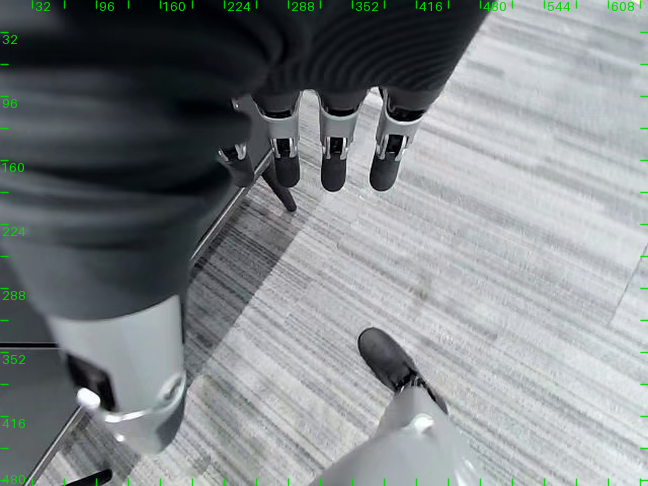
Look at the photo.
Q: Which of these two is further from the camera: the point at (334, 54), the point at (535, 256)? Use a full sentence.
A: Between the point at (334, 54) and the point at (535, 256), the one lying at greater depth is the point at (535, 256).
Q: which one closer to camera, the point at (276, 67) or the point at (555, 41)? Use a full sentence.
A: The nearer to the camera, of the point at (276, 67) and the point at (555, 41), is the point at (276, 67).
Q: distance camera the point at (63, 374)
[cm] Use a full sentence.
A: The point at (63, 374) sits 35.5 centimeters from the camera.
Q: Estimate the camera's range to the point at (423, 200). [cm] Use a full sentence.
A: The distance between the lens and the point at (423, 200) is 64.0 centimeters.
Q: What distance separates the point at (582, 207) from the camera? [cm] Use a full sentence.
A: From where the picture was taken, the point at (582, 207) is about 57.4 centimeters away.
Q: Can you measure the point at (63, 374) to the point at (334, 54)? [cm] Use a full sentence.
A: The segment joining the point at (63, 374) and the point at (334, 54) has a length of 43.3 centimeters.
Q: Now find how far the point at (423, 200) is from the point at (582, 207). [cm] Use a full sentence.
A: The estimated distance from the point at (423, 200) to the point at (582, 207) is 27.2 centimeters.
